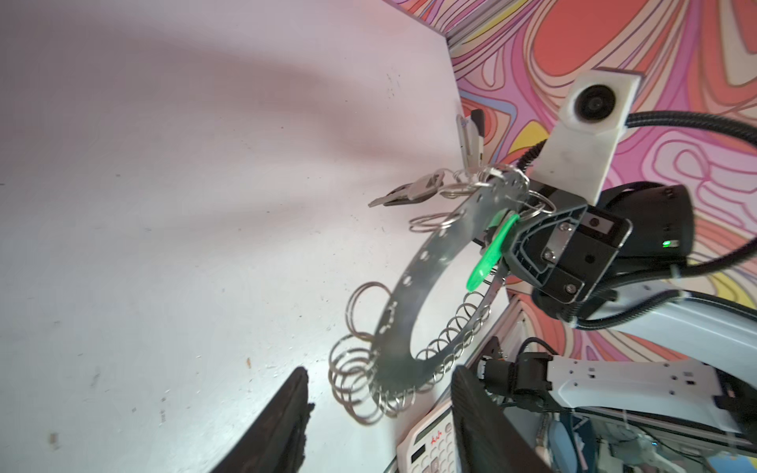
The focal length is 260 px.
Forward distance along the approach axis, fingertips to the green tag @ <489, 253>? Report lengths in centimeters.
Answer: Roughly 5.8 centimeters.
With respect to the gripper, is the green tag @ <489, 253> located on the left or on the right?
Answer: Right.
